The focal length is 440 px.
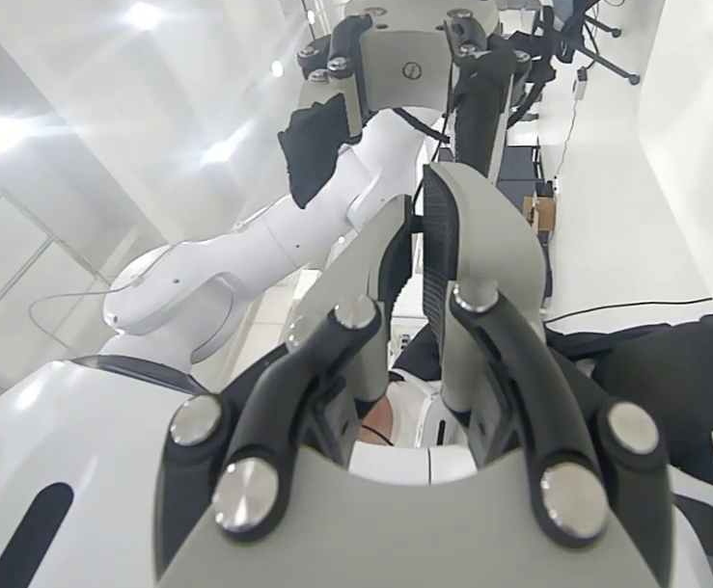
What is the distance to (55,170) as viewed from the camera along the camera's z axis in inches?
167.70

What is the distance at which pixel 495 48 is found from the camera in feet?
0.499

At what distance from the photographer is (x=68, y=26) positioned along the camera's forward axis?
12.176 ft

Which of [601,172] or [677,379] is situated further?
[601,172]

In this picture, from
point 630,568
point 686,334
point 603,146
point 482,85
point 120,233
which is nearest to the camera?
point 630,568

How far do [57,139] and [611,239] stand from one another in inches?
187.89

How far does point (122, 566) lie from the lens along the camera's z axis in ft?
1.180

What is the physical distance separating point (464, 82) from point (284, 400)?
0.424 feet

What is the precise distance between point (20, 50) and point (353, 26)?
4.772m

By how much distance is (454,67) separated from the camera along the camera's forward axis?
155 mm

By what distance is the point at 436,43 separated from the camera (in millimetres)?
157

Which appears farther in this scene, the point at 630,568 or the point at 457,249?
the point at 457,249

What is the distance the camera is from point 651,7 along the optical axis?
1.678m

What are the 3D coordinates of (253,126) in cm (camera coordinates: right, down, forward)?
(-131.0, -216.5, 536.9)

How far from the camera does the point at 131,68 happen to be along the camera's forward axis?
4185 mm

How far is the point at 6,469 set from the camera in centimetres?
37.9

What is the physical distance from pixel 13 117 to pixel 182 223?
173.3 centimetres

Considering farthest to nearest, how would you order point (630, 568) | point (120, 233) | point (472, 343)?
point (120, 233) → point (472, 343) → point (630, 568)

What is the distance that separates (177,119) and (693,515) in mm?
5285

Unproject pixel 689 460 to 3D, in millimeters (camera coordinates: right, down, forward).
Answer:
(612, 296, 802)

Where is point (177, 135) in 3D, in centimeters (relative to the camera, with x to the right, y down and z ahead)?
(-195.7, -177.9, 474.2)

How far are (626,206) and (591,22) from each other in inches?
44.19

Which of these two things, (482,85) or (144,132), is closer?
(482,85)
